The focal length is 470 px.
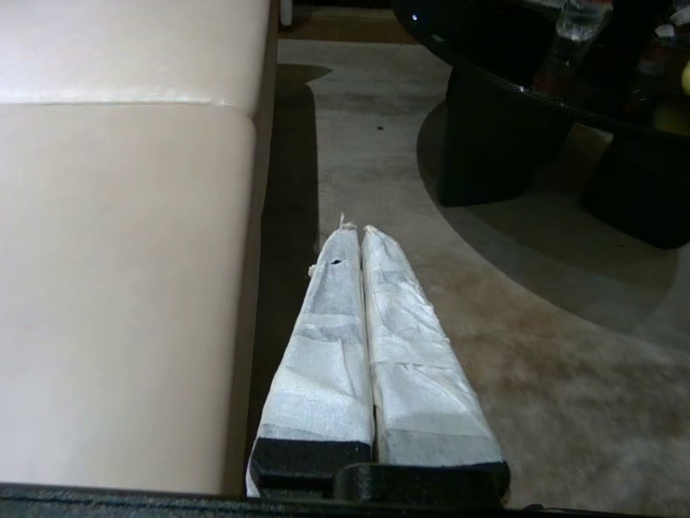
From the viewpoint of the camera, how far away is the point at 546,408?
830 mm

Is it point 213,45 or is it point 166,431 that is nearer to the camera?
point 166,431

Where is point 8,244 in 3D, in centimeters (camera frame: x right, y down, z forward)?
(-29.0, -1.2, 38.0)

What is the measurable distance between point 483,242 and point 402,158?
1.127ft

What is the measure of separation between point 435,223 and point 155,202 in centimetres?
79.2

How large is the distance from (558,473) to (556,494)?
3.6cm

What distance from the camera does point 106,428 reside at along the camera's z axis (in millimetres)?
280

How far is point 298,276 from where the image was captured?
96.7 cm

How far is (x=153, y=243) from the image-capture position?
1.299 ft

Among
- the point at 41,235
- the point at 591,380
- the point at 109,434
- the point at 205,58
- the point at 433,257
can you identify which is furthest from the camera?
the point at 433,257

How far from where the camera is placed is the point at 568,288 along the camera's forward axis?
1.018 m

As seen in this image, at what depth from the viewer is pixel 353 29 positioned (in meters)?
1.841

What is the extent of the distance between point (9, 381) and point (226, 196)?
0.800ft

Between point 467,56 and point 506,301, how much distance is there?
0.496m

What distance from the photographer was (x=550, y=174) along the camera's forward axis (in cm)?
128.0

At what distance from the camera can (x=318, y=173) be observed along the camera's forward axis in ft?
3.982

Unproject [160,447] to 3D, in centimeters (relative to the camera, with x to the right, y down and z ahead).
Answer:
(-11.4, 11.7, 27.7)

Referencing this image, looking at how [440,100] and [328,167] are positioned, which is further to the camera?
[440,100]

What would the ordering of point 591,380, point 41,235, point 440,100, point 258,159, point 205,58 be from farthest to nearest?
point 440,100
point 591,380
point 205,58
point 258,159
point 41,235

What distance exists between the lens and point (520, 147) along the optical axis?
3.443 feet

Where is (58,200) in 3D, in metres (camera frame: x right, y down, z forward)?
(-0.273, -0.056, 0.425)

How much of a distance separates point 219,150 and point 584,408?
0.750 meters

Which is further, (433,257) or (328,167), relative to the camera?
(328,167)
